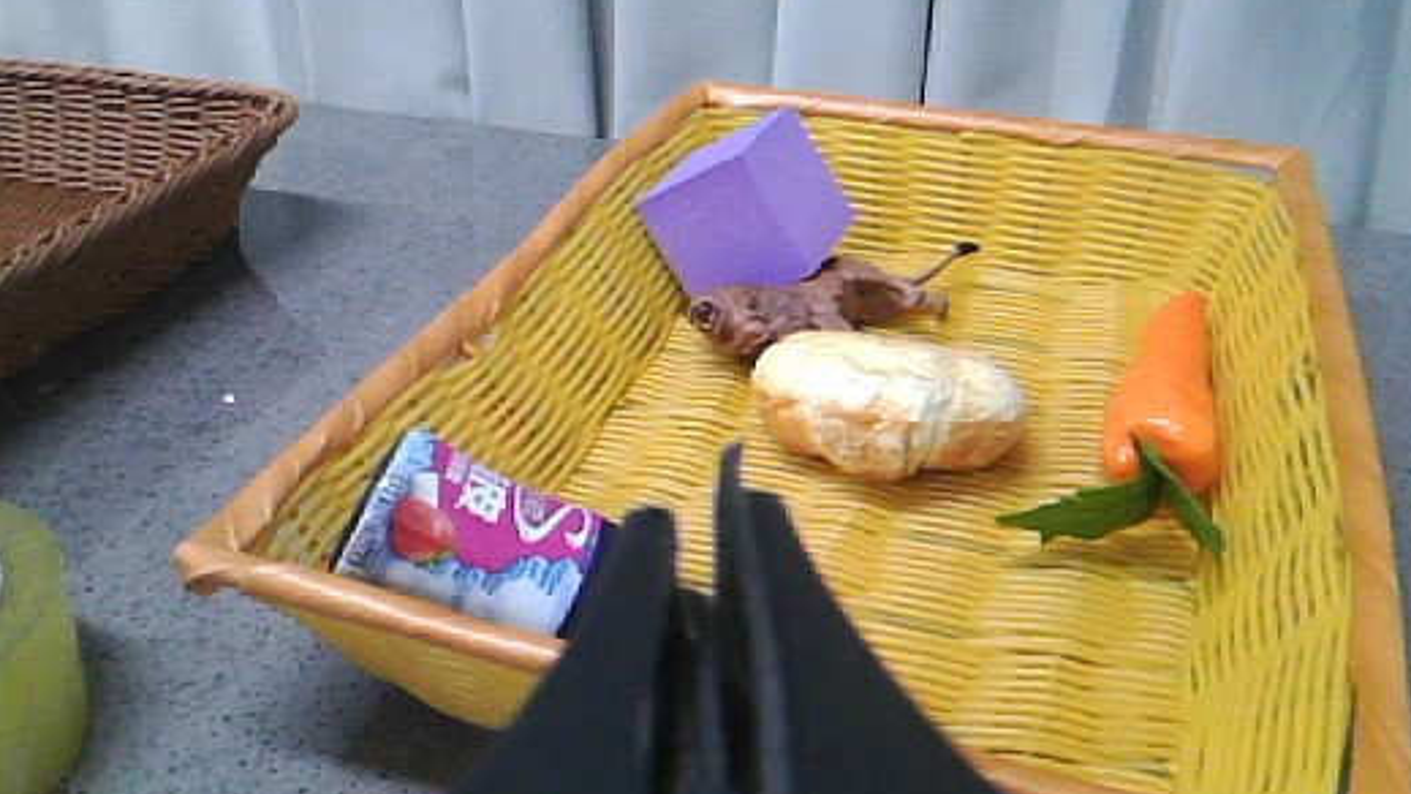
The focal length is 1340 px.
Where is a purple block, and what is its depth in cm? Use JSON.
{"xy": [754, 208], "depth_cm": 54.0}
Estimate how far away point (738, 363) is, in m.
0.55
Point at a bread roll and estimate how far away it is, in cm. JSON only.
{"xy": [887, 406], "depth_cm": 45.0}
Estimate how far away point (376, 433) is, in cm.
41.5
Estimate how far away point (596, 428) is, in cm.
50.5
